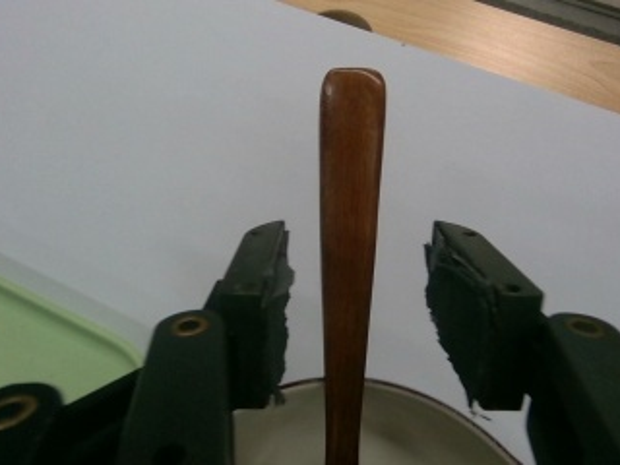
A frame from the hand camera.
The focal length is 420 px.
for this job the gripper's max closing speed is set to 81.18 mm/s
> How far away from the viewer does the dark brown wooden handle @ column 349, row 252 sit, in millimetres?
84
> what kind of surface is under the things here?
a plain white sheet on a table
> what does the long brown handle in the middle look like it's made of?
polished wood
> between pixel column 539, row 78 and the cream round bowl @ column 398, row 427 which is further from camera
pixel column 539, row 78
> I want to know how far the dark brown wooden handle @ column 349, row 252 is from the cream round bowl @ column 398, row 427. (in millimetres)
72
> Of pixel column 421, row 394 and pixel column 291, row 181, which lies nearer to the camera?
pixel column 421, row 394
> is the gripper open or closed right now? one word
open
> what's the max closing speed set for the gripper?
81.18 mm/s
